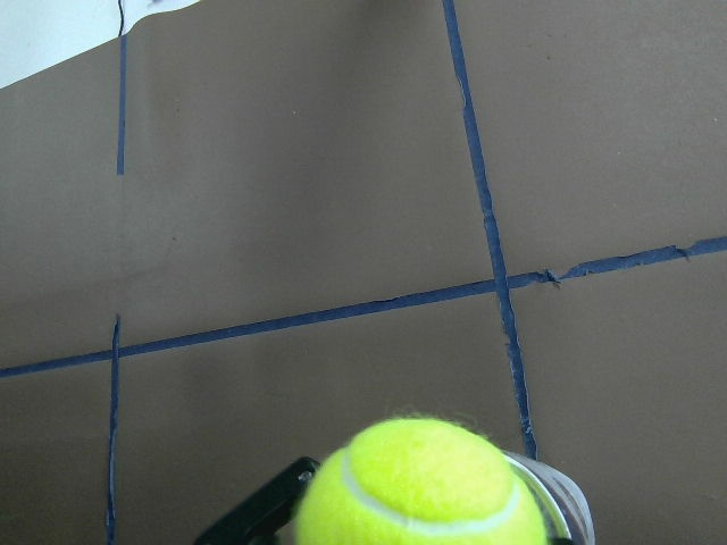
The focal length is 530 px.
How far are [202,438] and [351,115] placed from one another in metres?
0.34

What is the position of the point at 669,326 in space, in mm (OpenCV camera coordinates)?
(217, 40, 373)

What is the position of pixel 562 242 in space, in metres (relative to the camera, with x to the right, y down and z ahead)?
(0.155, -0.022, 0.412)

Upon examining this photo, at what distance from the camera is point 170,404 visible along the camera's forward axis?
515 millimetres

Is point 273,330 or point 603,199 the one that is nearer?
point 603,199

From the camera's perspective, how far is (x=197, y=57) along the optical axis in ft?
1.99

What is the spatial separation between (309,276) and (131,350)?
21.5cm

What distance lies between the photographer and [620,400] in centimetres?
37.4

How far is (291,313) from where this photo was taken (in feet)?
1.60

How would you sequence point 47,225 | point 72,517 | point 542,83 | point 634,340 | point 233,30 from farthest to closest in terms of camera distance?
point 47,225, point 233,30, point 72,517, point 542,83, point 634,340

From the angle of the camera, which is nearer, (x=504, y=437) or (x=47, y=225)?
(x=504, y=437)

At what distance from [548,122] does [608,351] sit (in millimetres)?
192

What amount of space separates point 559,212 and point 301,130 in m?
0.26

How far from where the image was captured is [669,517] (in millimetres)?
348

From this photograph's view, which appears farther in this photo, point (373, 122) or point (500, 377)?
point (373, 122)

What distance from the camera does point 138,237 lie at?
57.8 cm

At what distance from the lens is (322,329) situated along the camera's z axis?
1.548ft

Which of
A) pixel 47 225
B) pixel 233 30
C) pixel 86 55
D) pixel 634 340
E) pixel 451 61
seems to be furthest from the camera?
pixel 86 55

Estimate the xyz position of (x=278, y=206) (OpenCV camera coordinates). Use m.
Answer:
(-0.085, -0.064, 0.519)

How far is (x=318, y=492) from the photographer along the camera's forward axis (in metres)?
0.14

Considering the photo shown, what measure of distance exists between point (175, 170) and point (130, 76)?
0.16m

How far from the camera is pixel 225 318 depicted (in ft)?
1.68

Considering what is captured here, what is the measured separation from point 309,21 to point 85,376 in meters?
0.45
